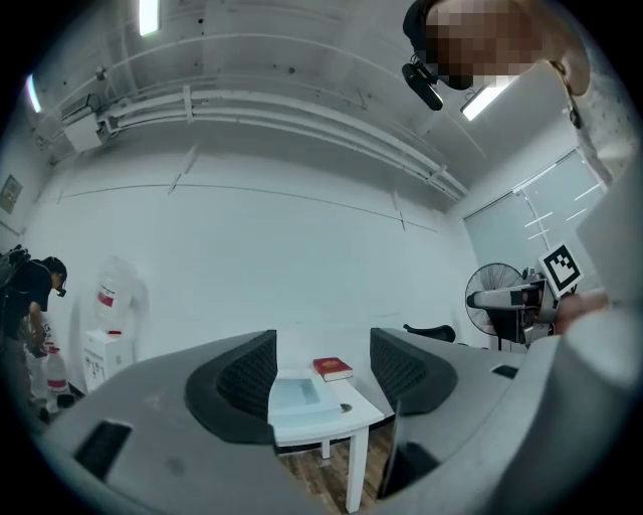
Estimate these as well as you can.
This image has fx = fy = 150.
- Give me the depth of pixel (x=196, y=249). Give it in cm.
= 90.6
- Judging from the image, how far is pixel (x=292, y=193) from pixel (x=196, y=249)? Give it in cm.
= 93.7
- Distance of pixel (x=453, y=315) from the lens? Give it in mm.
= 1595
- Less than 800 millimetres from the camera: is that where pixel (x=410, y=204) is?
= no
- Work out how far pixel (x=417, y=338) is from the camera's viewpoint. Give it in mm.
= 63
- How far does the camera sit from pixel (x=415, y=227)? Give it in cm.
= 183.7
